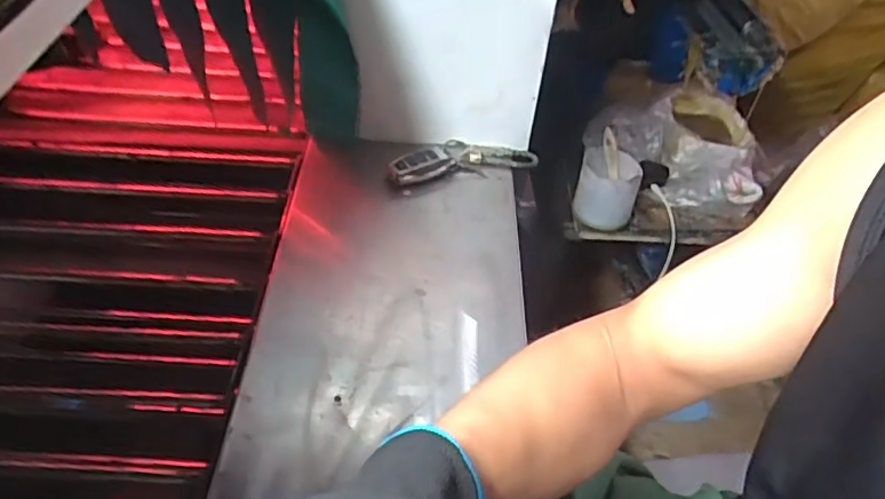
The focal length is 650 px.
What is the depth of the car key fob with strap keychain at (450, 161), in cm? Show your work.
Opposite edges: (387, 178), (536, 155)
Physical size ≈ 16.9 cm
Size in pixels = sqrt((536 - 387)^2 + (178 - 155)^2) = 151 px
Depth = focal length * physical size / size in pixels = 650 * 16.9 / 151 = 72.7 cm
